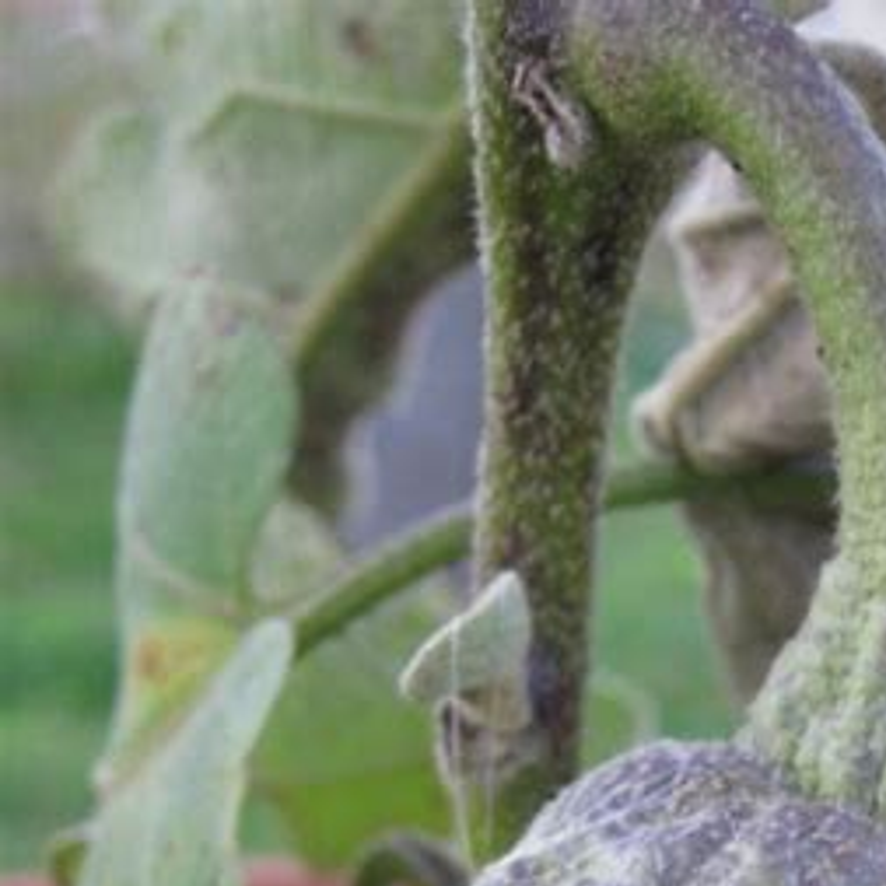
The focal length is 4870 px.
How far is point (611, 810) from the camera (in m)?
0.350
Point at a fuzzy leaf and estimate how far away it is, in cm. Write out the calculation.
Pixel: (194, 502)
Edges: (117, 782), (229, 299)
Size in the image = √((229 - 117)² + (782 - 299)²) = 496 px
Physical size ≈ 4.9 cm
Distance from the camera = focal length × physical size / size in the image = 4870 × 4.9 / 496 = 48.1 cm
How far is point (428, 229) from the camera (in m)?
0.532
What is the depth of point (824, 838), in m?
0.344
